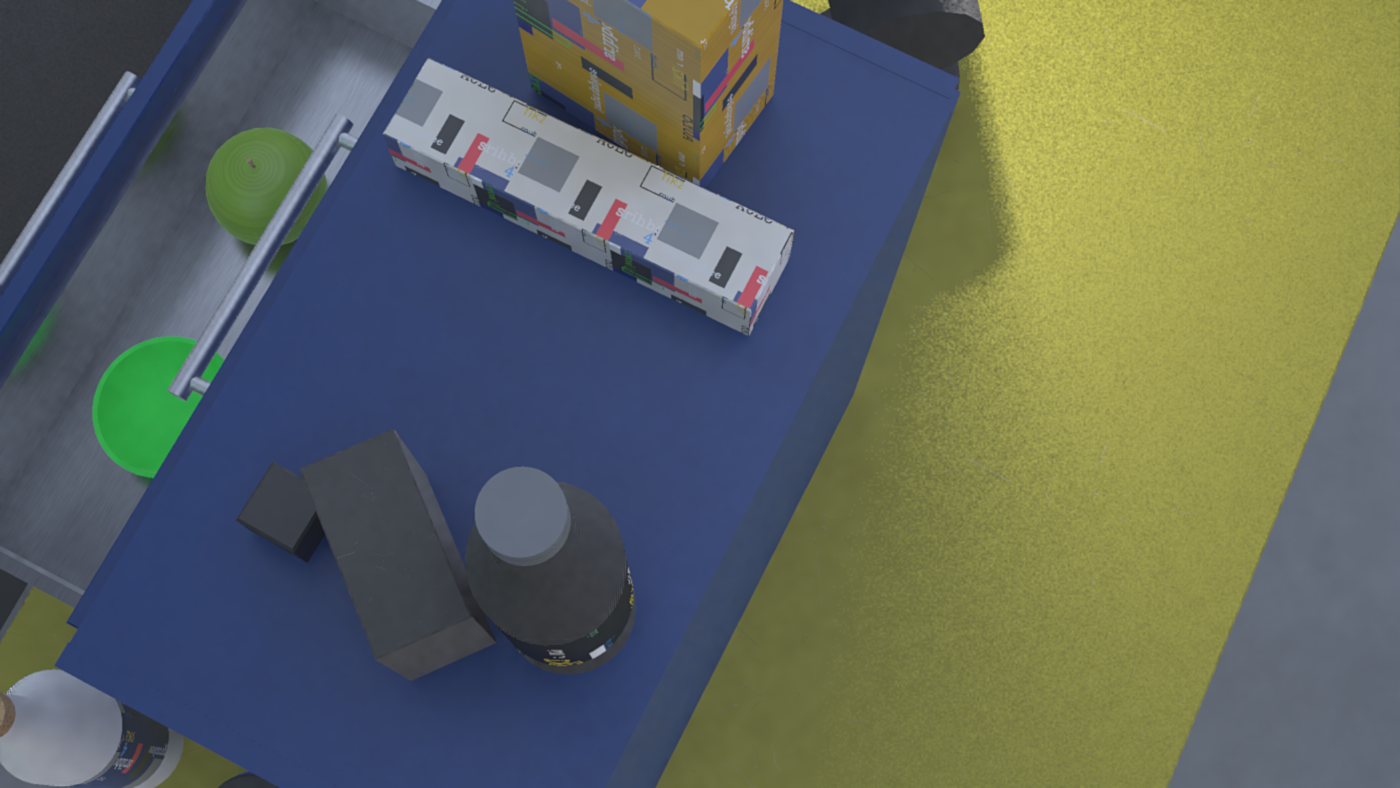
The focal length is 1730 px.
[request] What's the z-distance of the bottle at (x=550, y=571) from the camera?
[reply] 594 millimeters.
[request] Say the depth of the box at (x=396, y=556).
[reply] 699 millimeters.
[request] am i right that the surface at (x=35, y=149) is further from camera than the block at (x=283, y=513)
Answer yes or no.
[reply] Yes.
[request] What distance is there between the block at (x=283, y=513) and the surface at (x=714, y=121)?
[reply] 259 millimeters.
